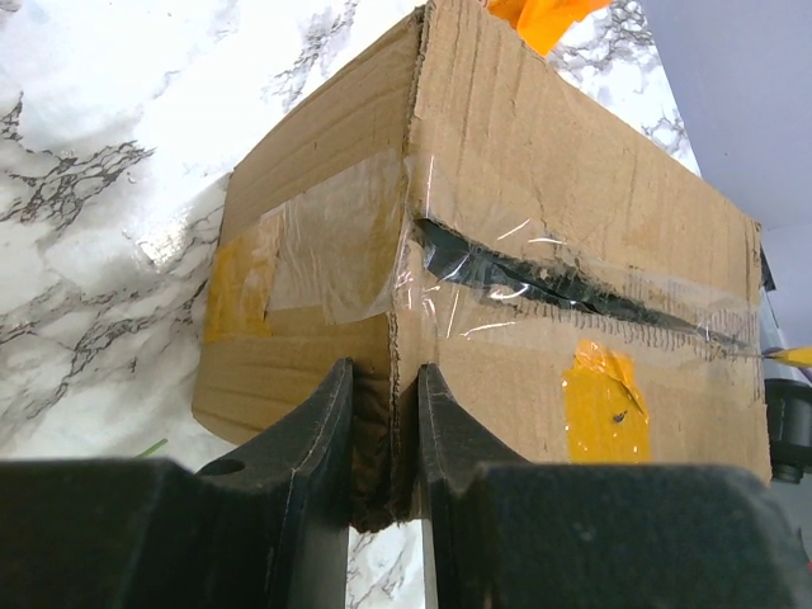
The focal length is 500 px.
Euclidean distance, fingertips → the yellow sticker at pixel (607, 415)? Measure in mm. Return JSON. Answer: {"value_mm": 92}
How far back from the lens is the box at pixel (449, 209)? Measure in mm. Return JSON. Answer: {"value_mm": 144}
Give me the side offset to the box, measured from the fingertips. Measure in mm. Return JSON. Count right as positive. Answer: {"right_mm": 18}
